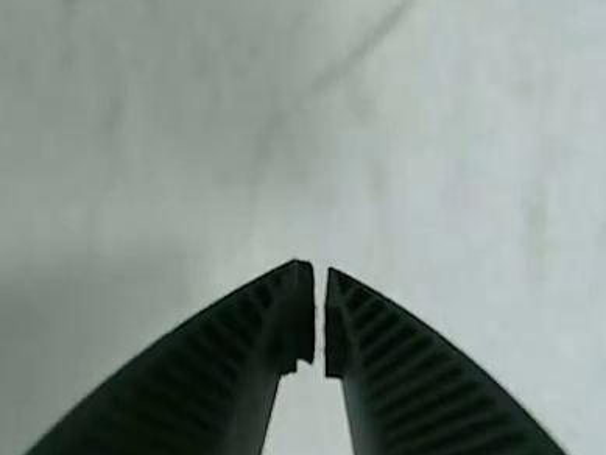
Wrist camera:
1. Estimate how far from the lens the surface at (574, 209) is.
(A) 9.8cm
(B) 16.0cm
B
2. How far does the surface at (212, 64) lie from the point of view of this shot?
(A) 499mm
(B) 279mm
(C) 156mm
C
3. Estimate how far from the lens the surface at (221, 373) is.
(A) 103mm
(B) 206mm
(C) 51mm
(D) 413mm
A
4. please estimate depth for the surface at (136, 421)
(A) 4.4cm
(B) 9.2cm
B
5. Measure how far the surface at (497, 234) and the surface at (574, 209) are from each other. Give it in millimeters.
19mm
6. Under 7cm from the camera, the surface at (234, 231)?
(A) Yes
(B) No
B
